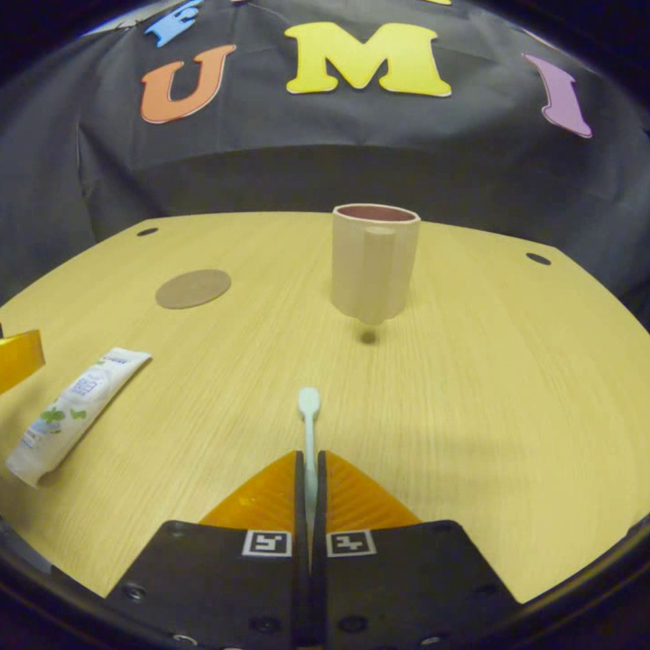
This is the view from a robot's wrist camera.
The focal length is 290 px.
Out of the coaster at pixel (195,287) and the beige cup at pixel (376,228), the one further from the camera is the coaster.
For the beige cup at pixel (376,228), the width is 7.1 centimeters.
